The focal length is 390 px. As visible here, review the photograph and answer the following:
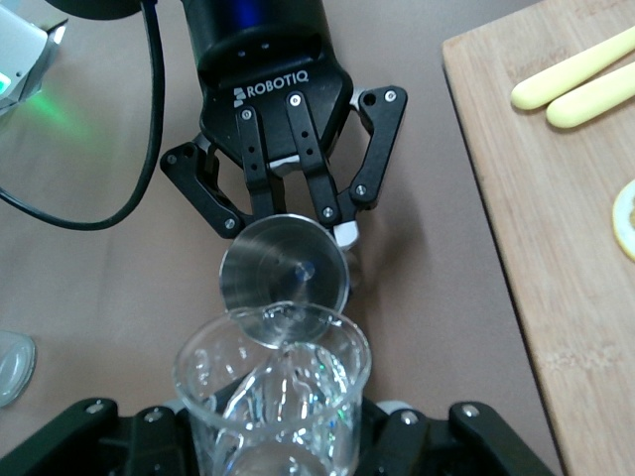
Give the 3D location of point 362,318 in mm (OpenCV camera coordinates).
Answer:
(28, 52, 253)

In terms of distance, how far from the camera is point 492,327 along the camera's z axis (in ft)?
0.715

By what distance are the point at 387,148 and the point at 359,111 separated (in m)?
0.026

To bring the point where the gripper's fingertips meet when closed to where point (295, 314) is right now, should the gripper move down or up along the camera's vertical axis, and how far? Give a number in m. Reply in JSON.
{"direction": "up", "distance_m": 0.031}

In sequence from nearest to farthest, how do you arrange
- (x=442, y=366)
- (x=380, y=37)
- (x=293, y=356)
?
1. (x=293, y=356)
2. (x=442, y=366)
3. (x=380, y=37)

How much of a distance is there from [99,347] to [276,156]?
0.283 meters

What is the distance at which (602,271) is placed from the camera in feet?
0.623

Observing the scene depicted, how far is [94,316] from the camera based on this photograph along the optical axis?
0.369m

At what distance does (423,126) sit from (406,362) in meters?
0.173

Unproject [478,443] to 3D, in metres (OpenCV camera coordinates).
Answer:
(0.038, 0.049, 0.092)

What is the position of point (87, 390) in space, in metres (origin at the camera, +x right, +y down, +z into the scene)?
(-0.205, 0.133, 0.336)

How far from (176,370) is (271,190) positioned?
90mm

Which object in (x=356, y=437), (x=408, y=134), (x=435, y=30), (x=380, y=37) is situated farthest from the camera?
(x=380, y=37)

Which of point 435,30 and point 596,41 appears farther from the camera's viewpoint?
point 435,30

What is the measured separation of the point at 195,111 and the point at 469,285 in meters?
0.347

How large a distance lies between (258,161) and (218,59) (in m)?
0.050

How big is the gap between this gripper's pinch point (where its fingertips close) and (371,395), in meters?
0.088

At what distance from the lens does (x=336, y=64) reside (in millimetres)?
181

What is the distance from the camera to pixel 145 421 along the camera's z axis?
104 millimetres

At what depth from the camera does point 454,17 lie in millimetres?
318

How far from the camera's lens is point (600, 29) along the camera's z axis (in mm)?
237

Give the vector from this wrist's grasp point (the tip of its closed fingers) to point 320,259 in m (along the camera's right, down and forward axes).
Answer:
(0.011, -0.051, 0.003)

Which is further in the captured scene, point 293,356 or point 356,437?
point 293,356

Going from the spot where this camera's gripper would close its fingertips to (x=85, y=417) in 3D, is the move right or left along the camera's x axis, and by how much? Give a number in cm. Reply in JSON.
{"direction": "left", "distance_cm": 4.9}

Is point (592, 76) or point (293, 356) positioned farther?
point (592, 76)

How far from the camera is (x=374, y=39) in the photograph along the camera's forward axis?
0.350 metres

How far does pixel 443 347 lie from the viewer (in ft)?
0.739
